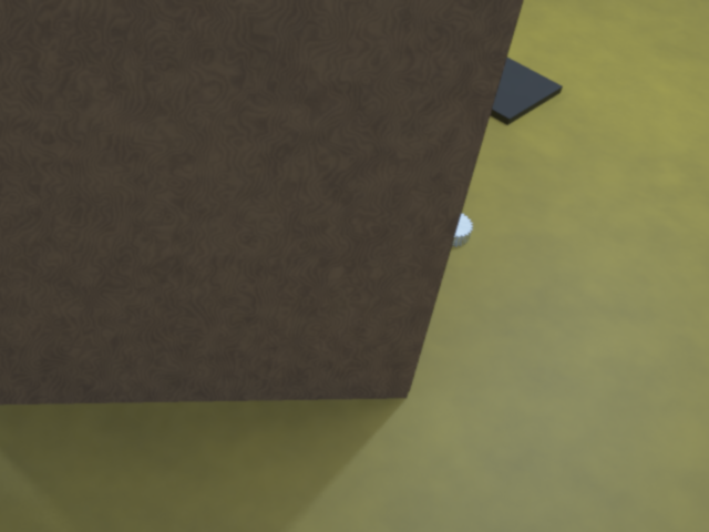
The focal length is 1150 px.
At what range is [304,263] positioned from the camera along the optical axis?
0.69m

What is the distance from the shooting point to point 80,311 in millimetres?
686

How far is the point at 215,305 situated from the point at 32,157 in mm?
150

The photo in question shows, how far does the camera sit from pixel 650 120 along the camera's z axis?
1.15 meters

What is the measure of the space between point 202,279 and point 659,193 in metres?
0.52

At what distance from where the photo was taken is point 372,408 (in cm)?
77.9

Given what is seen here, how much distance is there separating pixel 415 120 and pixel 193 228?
14.2 centimetres

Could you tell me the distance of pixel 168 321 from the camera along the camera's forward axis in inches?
27.74

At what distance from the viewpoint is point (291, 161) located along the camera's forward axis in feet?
2.11

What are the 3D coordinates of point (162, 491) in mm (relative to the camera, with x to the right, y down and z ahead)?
(-116, 136, 695)

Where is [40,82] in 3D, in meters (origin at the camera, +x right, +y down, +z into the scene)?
(-0.159, -0.093, 0.581)

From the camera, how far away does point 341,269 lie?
70.3 centimetres

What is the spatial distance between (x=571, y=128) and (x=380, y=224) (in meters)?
0.48

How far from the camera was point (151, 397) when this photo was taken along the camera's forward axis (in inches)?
29.34

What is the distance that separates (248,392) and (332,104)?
22.6cm

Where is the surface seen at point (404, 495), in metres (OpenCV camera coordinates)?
(0.032, 0.145, 0.725)

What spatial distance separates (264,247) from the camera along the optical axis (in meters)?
0.68

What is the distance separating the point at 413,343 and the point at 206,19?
10.84 inches
